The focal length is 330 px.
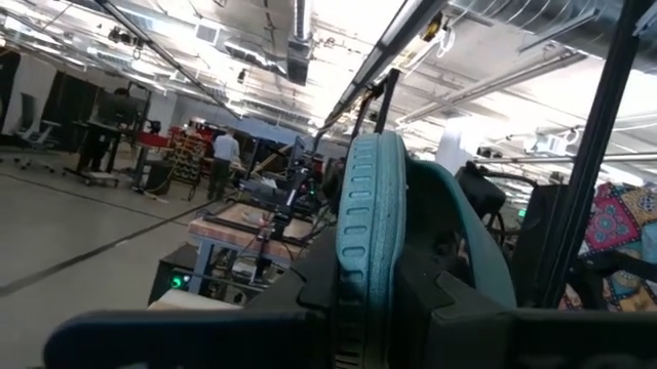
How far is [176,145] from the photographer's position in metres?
5.622

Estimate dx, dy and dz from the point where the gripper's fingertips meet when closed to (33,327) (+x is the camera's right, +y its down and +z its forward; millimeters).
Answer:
(-1705, 781, 1769)

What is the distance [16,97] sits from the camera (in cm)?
468.0

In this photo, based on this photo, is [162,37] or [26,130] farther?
[162,37]

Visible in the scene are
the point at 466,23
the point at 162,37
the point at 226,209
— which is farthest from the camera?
the point at 162,37

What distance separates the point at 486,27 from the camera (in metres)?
3.218

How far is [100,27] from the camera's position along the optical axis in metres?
5.260

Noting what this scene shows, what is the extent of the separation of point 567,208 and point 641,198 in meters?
2.172

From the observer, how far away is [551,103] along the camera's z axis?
400.9 cm

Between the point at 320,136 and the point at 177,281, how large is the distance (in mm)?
3918

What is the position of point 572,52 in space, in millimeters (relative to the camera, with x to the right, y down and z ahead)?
(2031, -1133, 2766)

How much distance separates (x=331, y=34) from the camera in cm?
431.5

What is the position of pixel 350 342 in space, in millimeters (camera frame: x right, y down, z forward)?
(5, 39, 82)

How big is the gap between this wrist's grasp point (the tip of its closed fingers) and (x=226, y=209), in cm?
207.4

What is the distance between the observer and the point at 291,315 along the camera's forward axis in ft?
0.115

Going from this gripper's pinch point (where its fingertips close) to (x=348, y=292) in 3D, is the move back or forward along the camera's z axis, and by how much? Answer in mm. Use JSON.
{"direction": "back", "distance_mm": 28}

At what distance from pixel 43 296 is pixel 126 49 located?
4.747 metres

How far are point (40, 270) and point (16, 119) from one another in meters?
3.607

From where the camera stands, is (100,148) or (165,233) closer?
(165,233)

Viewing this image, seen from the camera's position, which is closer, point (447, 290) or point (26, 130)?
point (447, 290)

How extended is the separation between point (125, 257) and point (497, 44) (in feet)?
13.794

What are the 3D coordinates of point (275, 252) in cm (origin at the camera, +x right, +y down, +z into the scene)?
(-26.8, 31.7, 161.6)

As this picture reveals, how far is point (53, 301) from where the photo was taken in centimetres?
214.2

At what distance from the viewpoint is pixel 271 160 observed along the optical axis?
11.784 feet

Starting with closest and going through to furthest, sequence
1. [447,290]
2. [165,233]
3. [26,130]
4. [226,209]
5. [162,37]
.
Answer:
[447,290], [226,209], [165,233], [26,130], [162,37]

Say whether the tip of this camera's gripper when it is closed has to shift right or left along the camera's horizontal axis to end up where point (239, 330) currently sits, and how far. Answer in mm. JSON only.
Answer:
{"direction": "left", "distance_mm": 20}

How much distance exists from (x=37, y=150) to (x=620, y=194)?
277.68 inches
